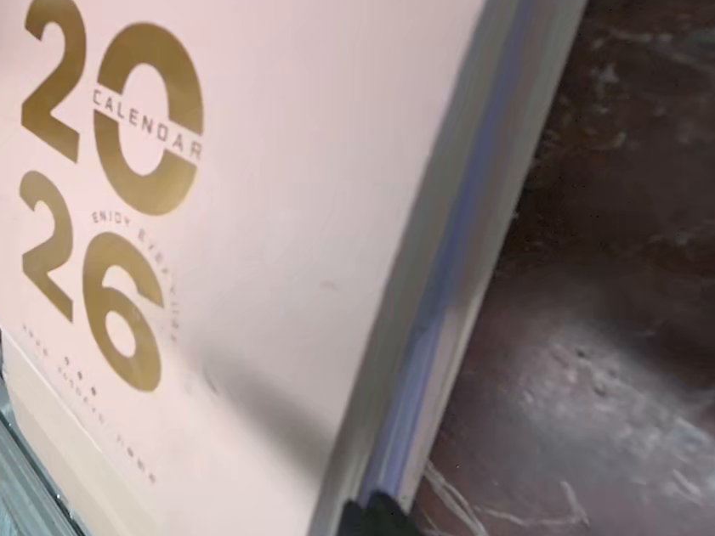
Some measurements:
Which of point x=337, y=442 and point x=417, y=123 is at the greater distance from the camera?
point x=337, y=442
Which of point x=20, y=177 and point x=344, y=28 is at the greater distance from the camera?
point x=20, y=177
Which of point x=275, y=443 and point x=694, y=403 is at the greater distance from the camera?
point x=694, y=403
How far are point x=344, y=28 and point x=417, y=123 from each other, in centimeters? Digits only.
1.7
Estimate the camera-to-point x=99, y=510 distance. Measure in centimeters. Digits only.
16.4
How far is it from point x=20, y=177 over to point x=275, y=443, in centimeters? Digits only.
9.8
